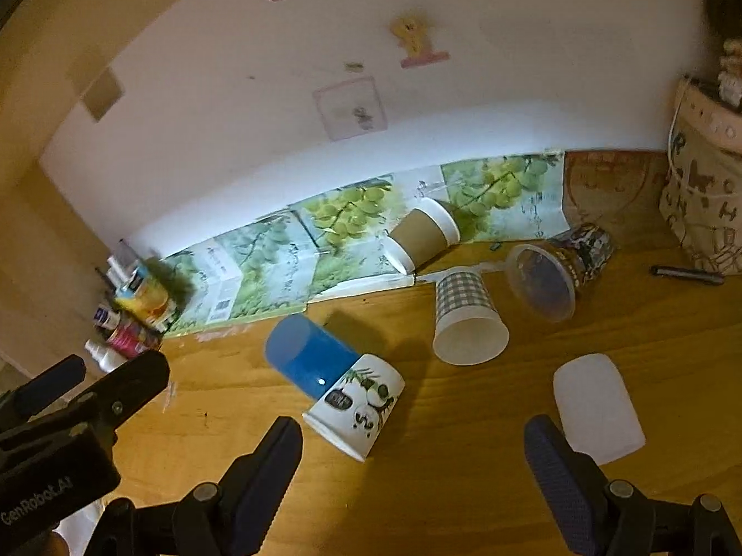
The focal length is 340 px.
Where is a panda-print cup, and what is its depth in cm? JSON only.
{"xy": [349, 416], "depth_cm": 27.9}
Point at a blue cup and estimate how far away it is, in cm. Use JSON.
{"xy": [306, 353], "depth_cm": 34.2}
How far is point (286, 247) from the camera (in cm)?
49.1
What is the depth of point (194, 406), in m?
0.411
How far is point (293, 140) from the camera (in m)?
0.344
